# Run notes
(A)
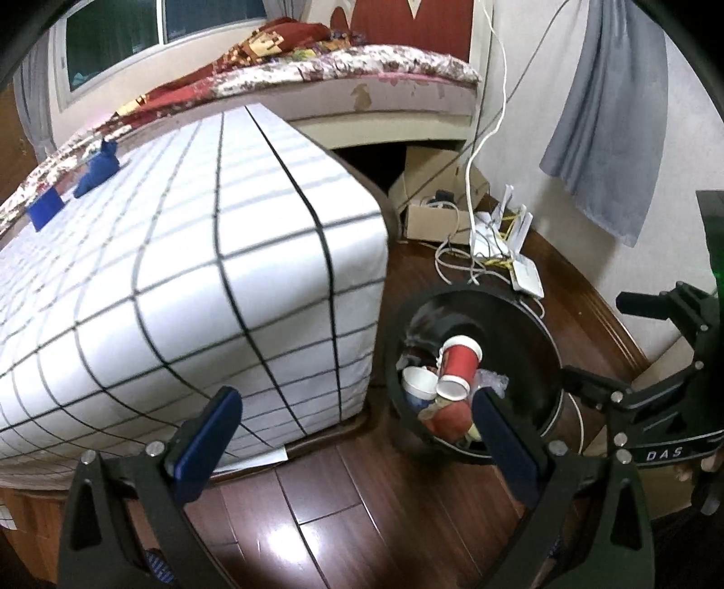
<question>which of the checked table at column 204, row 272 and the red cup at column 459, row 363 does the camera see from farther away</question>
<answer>Probably the red cup.</answer>
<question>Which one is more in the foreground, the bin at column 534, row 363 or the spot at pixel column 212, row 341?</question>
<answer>The spot at pixel column 212, row 341 is nearer.</answer>
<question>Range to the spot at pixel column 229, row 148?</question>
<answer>Close to 212 mm.</answer>
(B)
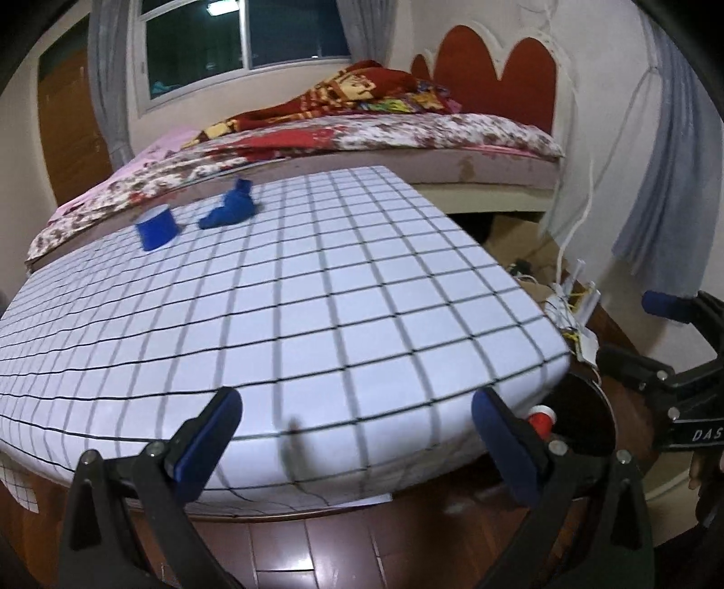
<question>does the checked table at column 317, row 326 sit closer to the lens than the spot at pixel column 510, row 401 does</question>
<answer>No.</answer>
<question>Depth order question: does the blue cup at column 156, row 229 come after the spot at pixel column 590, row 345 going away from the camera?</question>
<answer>No.</answer>
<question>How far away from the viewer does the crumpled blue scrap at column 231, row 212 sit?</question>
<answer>Close to 366 mm.</answer>
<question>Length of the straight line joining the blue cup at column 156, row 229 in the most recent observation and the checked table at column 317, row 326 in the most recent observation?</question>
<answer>Straight line: 344 mm.</answer>
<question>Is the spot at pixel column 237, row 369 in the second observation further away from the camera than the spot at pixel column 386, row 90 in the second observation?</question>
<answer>No.</answer>
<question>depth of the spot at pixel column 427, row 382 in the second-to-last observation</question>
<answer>It's roughly 437 mm from the lens.</answer>
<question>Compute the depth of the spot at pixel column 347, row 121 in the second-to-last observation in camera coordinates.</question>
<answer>Roughly 610 mm from the viewpoint.</answer>
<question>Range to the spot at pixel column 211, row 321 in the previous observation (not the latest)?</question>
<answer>It's roughly 112 mm from the lens.</answer>
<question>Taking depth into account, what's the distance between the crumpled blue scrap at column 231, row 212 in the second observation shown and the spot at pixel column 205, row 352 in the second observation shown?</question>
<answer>About 253 mm.</answer>
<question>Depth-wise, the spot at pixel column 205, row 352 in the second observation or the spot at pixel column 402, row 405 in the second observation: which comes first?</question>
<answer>Looks like the spot at pixel column 402, row 405 in the second observation.</answer>
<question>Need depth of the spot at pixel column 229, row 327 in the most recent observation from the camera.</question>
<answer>Close to 215 mm.</answer>
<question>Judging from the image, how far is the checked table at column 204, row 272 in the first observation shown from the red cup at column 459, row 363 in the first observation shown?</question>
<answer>Straight line: 374 mm.</answer>
